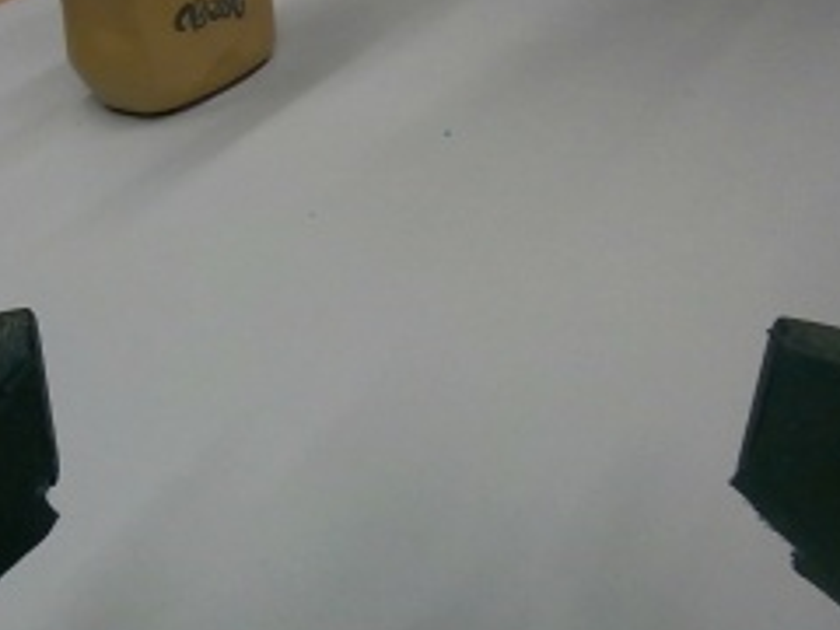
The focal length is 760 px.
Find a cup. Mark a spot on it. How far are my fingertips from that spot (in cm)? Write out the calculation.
Where the fingertips would meet: at (411, 391), depth ≈ 11.2 cm
Cup: at (166, 26), depth ≈ 27.3 cm
Forward = object depth - fingertip depth = 27.3 - 11.2 = 16.1 cm
Right of the fingertips ≈ -7.4 cm
Down from the fingertips ≈ -12.9 cm
Total distance = sqrt(forward^2 + right^2 + down^2) = sqrt(16.1^2 + (-7.4)^2 + (-12.9)^2) = 21.9 cm
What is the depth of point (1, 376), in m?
0.086
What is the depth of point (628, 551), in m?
0.146
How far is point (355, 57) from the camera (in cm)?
31.2
